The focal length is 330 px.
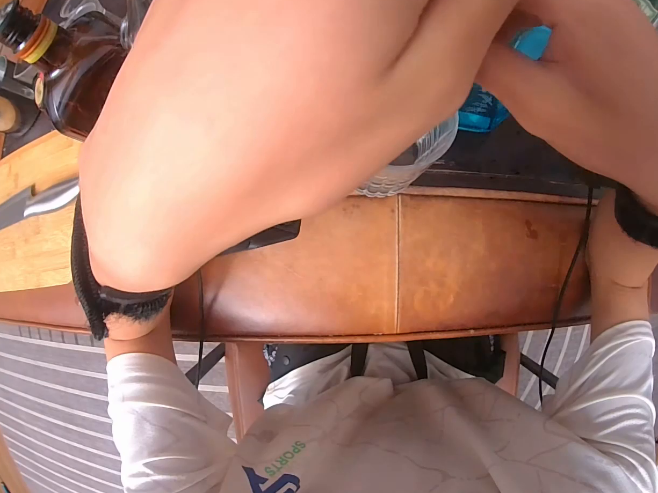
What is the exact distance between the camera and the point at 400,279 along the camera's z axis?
27.7 centimetres

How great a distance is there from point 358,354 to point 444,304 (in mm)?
238

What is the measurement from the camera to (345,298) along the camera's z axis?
0.279 metres

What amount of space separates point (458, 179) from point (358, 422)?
29.0cm

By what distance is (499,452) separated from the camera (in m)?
0.239

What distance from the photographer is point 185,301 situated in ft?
0.932

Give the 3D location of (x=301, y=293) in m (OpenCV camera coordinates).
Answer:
(-0.023, 0.040, 0.280)

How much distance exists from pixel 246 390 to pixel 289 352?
0.124 m

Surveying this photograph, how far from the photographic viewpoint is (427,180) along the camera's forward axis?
27.4 centimetres

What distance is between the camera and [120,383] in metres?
0.191

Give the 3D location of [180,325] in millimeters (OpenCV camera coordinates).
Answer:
(-140, 72, 282)

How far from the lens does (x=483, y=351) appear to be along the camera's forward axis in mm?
527

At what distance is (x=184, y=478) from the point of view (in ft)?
0.558

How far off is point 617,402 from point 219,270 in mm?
363

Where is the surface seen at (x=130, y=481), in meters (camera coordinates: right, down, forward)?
(-0.143, 0.162, 0.157)

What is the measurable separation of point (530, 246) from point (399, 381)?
280mm

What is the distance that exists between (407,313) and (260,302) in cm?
13.0

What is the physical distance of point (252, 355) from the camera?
56.6 cm
